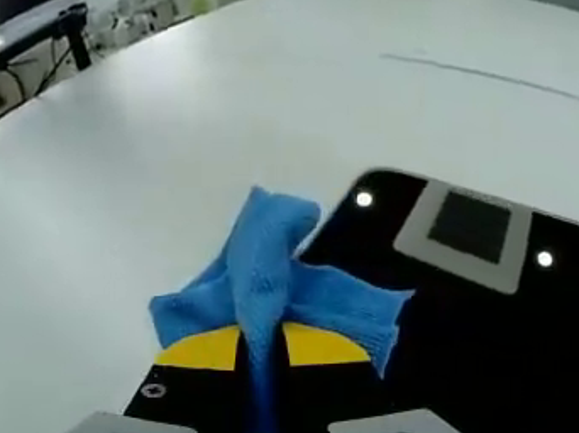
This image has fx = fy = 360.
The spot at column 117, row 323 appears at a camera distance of 14.9cm.
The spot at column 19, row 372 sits 12.6cm from the camera.
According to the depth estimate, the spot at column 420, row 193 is 18.4cm from the camera.
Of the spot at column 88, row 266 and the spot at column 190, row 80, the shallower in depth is the spot at column 88, row 266.
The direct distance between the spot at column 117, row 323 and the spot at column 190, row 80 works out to 29.6cm.
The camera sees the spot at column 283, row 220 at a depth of 13.4cm.
